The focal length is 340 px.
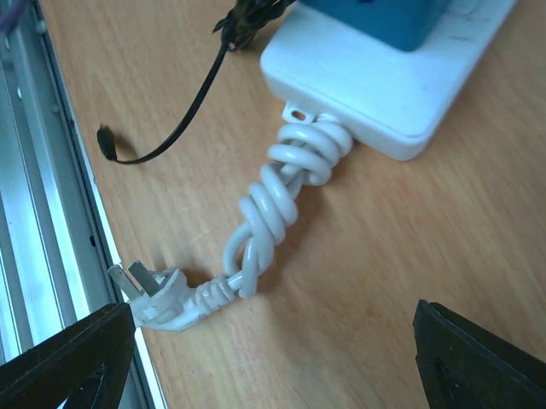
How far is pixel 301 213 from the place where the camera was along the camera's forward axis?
0.161m

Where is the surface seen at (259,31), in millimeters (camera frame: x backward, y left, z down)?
(-180, 6, -92)

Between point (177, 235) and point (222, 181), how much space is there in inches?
1.44

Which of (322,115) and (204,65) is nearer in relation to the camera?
(322,115)

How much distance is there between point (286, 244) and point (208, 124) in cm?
7.6

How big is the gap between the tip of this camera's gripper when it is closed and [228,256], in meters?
0.060

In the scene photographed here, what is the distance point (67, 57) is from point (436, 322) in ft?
0.798

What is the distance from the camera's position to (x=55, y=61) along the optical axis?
0.221 metres

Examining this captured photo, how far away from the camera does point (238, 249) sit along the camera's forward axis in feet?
0.493

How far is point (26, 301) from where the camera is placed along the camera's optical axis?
18.7 centimetres

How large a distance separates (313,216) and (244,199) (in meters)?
0.037

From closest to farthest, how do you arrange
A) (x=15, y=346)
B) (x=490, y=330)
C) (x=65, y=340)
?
(x=65, y=340) → (x=490, y=330) → (x=15, y=346)

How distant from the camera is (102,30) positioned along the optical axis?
0.206 metres

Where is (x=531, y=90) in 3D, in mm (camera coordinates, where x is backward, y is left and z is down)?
(-145, -115, -49)

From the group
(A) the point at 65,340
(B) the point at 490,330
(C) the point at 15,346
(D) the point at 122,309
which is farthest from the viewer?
(C) the point at 15,346

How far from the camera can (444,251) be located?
144 mm

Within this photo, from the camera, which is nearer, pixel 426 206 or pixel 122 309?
pixel 122 309

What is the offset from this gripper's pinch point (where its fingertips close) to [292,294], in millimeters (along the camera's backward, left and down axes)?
(-61, -9, 9)

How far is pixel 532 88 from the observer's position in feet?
0.478

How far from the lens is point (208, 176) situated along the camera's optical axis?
17.5cm

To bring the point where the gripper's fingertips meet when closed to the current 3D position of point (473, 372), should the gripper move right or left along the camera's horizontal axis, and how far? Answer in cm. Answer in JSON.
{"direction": "right", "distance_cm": 4.1}

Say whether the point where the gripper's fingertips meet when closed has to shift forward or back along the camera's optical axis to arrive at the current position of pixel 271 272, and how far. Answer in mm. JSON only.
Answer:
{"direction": "forward", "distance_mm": 65}

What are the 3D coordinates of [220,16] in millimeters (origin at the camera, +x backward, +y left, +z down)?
(-187, 28, -104)

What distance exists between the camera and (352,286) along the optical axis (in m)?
0.151

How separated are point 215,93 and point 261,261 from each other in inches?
3.77

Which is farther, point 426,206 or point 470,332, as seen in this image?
point 426,206

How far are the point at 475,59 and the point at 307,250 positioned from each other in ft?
0.336
